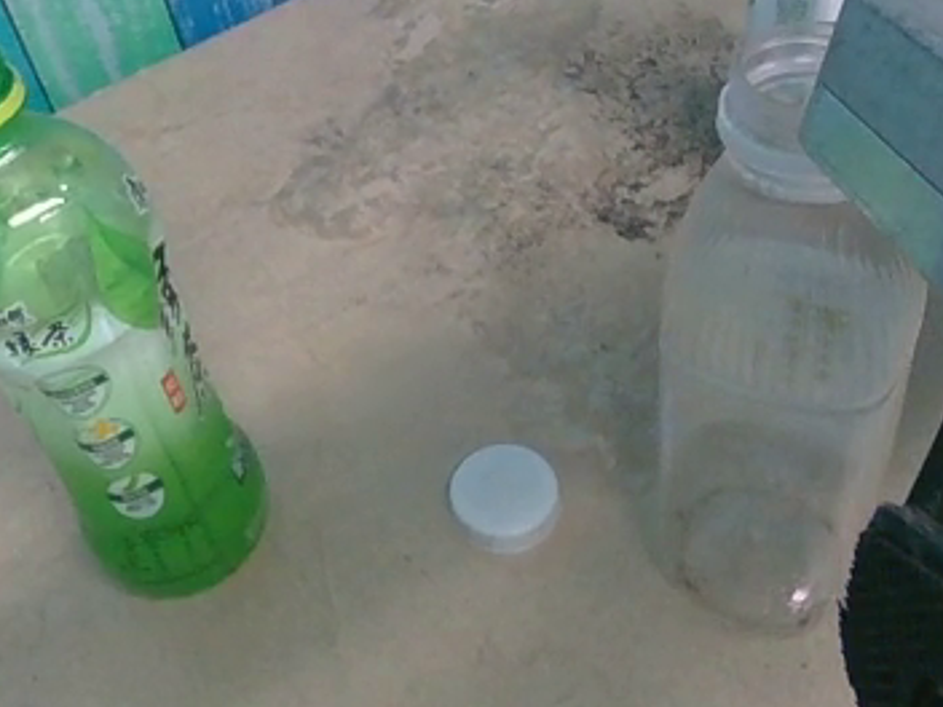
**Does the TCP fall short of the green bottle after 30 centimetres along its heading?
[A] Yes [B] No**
[B] No

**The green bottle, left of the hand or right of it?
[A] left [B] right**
[A] left

